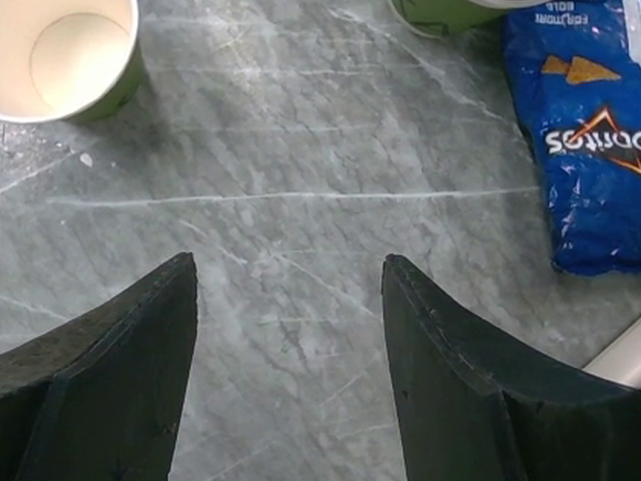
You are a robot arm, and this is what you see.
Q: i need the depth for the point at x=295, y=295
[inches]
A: About 14.4 inches from the camera.
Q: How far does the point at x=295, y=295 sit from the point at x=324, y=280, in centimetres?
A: About 2.0 centimetres, straight-line.
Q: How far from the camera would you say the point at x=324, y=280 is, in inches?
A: Roughly 14.4 inches.
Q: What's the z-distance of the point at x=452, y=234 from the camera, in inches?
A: Approximately 14.8 inches.
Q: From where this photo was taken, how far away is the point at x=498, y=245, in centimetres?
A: The point at x=498, y=245 sits about 38.1 centimetres away.
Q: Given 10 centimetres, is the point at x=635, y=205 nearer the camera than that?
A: Nope.
